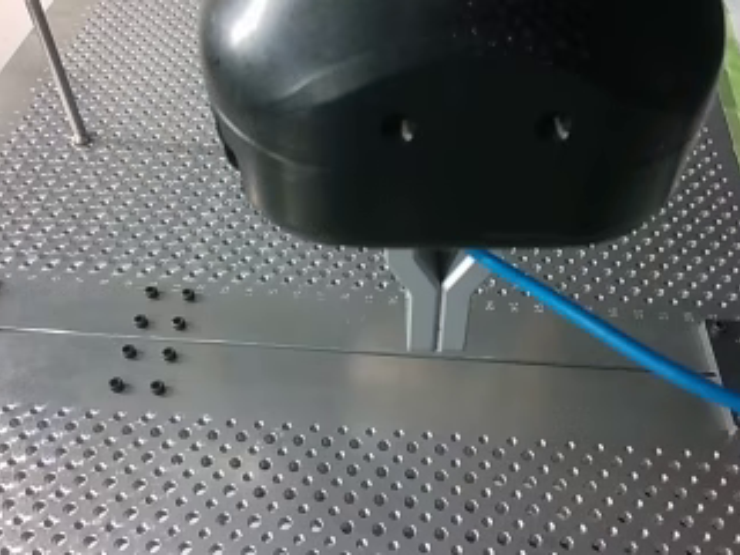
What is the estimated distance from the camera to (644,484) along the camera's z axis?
46.8 centimetres

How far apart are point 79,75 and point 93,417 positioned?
0.453m

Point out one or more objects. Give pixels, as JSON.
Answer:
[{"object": "blue cable", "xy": [646, 357]}]

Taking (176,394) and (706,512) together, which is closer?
(706,512)

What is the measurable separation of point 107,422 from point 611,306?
0.399 m

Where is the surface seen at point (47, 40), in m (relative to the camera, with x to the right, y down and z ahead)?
(-0.284, -0.208, 0.634)

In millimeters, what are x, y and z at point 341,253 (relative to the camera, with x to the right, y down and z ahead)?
(-25, -21, 614)

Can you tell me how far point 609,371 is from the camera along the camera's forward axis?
1.740ft

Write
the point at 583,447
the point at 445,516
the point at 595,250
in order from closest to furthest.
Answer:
the point at 445,516
the point at 583,447
the point at 595,250

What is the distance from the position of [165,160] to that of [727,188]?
21.41 inches

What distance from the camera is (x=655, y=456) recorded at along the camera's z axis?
482 millimetres

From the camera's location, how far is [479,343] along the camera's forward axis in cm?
54.8

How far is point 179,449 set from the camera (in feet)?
1.590

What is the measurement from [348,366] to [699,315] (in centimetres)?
28.9

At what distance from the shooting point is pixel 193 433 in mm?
493

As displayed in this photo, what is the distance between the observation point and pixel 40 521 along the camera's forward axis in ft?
1.478

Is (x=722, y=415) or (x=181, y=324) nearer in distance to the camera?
(x=722, y=415)

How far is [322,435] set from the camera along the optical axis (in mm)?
492
